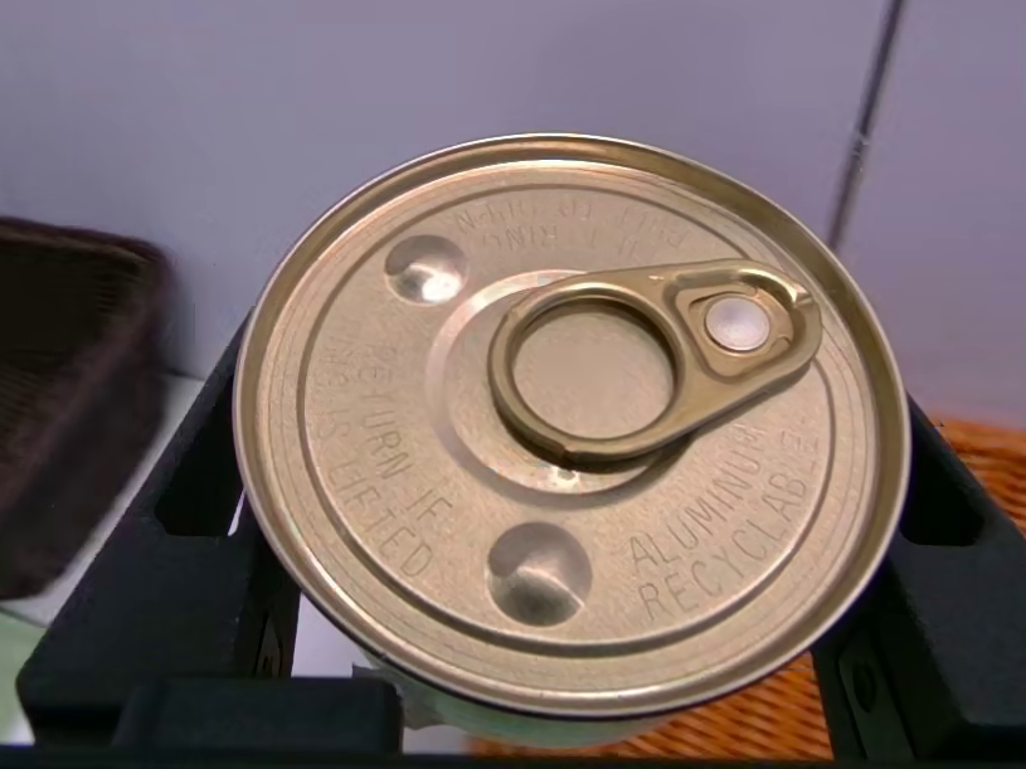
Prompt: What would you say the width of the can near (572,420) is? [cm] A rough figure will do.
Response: About 7 centimetres across.

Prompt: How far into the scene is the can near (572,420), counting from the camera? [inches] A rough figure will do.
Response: 3 inches from the camera.

